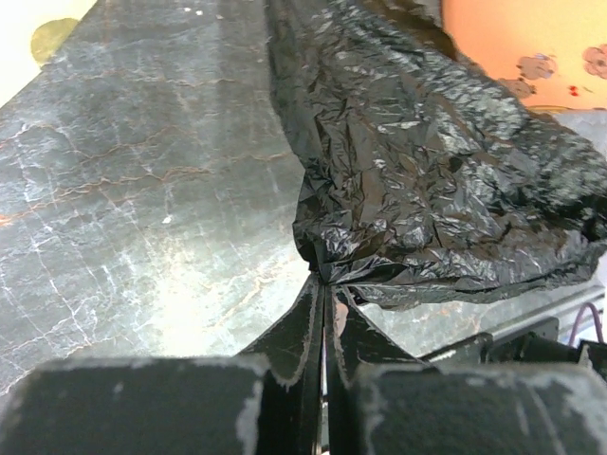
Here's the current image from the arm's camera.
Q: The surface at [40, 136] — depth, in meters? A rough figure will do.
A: Depth: 0.22 m.
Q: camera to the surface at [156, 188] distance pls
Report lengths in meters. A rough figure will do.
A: Roughly 0.26 m from the viewpoint.
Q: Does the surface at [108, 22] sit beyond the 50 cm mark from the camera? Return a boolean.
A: false
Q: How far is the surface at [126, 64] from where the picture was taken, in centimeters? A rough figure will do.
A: The camera is 24 cm from the surface at [126, 64].
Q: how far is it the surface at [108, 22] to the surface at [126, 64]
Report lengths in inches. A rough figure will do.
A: About 1 in apart.
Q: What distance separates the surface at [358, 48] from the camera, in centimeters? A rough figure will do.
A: Depth: 20 cm.
